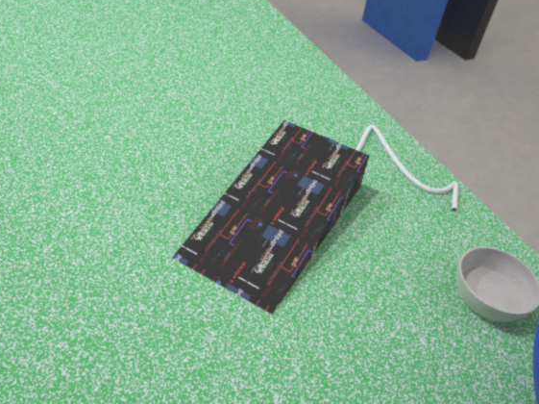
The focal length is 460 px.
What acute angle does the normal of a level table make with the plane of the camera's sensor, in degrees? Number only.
44

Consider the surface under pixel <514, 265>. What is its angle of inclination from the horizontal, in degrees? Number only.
79

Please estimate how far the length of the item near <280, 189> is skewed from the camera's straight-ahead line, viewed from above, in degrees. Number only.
26

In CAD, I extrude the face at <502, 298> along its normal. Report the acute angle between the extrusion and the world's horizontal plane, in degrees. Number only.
90

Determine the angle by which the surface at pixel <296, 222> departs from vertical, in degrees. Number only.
77

